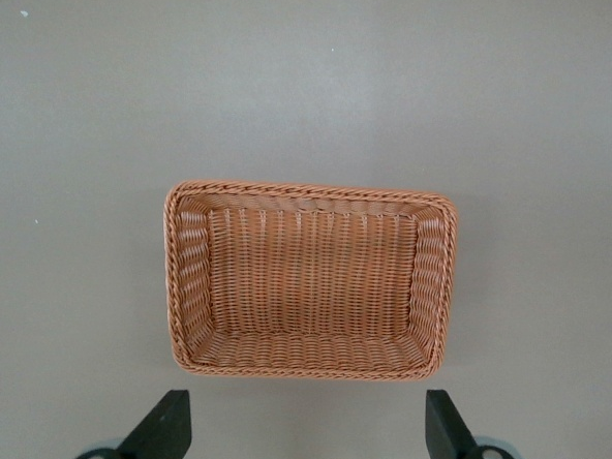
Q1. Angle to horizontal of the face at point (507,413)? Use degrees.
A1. around 0 deg

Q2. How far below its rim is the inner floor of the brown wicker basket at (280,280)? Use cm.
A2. around 5.8 cm

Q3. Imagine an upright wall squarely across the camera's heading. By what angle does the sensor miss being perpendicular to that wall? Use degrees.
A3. around 10 deg

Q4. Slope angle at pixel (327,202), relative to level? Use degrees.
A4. around 65 deg

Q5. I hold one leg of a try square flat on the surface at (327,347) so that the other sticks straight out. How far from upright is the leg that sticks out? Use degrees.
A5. around 67 deg

